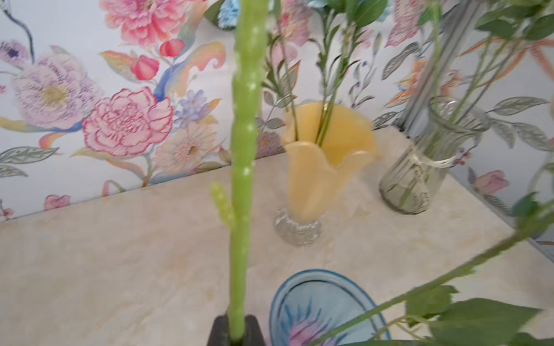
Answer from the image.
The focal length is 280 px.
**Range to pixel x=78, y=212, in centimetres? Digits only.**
49.7

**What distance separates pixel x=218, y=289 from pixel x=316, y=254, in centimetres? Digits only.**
19.0

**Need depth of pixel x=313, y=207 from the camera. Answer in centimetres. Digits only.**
47.1

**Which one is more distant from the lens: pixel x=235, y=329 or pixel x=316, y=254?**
pixel x=316, y=254

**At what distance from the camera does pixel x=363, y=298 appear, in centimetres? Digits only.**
26.4

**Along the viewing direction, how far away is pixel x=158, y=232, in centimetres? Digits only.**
50.4

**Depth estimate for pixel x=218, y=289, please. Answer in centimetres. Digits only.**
45.7

